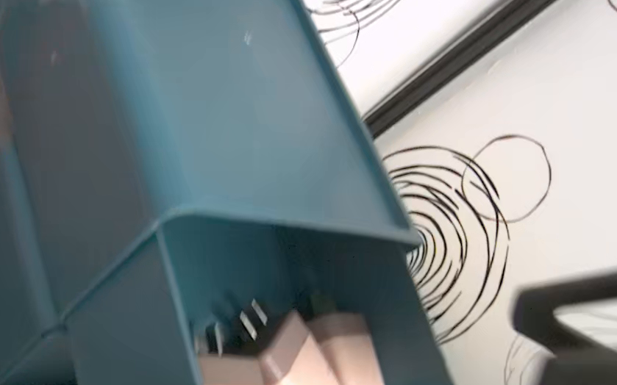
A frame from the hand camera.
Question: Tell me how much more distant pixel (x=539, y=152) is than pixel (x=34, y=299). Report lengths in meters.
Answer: 0.64

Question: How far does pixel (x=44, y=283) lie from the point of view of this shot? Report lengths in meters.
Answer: 0.17

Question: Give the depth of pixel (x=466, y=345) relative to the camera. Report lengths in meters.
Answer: 0.79

